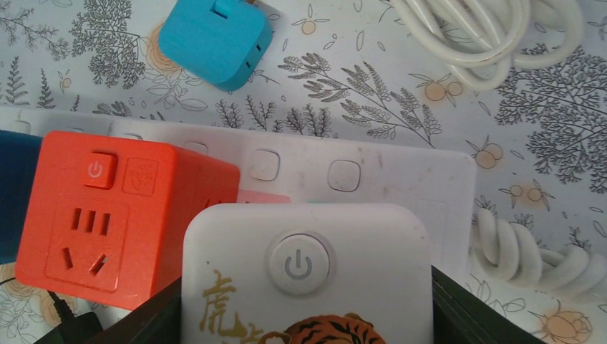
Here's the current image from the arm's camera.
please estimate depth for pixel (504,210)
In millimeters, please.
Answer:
164 millimeters
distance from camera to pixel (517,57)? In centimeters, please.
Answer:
16 centimeters
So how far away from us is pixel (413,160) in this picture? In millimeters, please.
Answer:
147 millimeters
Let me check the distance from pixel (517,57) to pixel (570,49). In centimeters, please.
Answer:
2 centimeters
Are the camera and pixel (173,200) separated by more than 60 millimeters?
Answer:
Yes
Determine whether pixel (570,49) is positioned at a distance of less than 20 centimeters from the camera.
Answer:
Yes
